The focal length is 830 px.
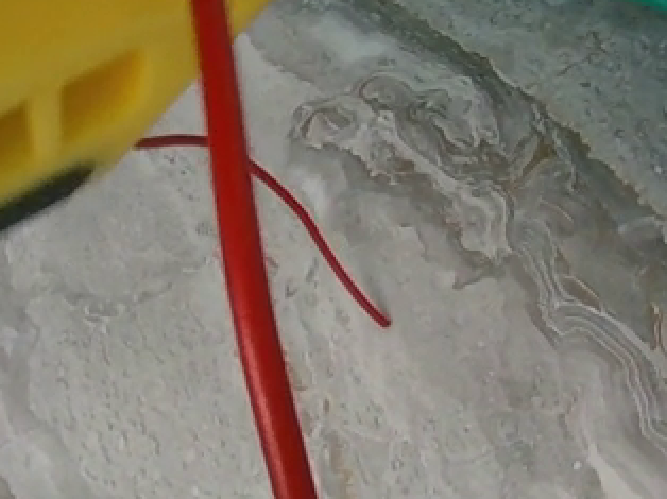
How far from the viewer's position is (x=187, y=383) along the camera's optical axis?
31.7cm

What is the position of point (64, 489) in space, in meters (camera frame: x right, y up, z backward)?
(-0.106, -0.095, -0.321)

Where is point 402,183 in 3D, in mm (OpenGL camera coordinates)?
(26, 24, -312)

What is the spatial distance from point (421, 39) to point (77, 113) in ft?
0.85

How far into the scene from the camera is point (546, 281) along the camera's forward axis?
11.12 inches

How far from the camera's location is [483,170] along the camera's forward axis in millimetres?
302

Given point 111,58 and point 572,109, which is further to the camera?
point 572,109

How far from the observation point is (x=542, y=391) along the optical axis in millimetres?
272

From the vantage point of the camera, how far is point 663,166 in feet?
0.92

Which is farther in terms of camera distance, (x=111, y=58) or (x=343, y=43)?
(x=343, y=43)

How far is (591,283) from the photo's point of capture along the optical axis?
277 millimetres

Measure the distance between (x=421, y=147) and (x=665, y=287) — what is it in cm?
10.1

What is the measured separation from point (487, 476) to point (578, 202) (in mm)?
99

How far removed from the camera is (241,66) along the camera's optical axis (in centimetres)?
35.2

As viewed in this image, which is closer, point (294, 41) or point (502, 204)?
point (502, 204)

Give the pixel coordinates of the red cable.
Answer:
(262, 362)

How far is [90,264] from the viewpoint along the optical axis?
1.143 feet

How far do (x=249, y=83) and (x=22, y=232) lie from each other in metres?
0.12
